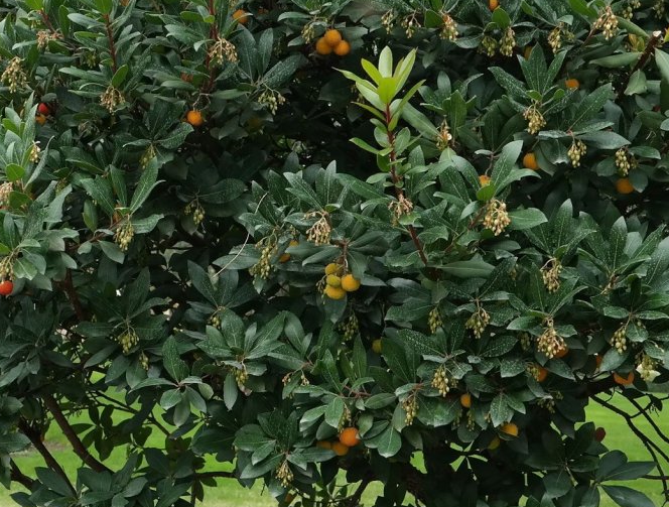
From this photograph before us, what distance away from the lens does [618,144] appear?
108 inches

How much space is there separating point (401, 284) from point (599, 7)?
2.65 ft

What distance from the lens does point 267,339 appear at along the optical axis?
2.82 meters

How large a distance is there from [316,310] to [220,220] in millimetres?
426

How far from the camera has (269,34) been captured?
304cm

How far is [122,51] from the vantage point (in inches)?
119

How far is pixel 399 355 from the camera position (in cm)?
264

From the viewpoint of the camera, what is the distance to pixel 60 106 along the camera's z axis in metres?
3.26

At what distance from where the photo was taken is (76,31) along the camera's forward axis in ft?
9.88

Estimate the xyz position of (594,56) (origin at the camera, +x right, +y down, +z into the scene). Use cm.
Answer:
(62, -47, 293)

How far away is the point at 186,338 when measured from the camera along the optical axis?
9.99ft

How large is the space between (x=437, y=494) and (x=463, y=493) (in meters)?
0.07

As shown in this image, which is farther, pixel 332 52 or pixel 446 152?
pixel 332 52

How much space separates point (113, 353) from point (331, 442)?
2.12ft

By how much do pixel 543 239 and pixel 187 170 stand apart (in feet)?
3.22

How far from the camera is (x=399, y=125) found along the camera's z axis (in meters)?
3.07

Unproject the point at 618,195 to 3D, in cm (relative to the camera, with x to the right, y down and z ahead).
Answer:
(72, -15, 309)

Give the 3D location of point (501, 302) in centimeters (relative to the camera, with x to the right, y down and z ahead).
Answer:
(36, 11, 261)

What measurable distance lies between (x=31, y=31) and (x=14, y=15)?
1.17ft

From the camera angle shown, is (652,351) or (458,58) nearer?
(652,351)

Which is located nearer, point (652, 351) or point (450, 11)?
point (652, 351)
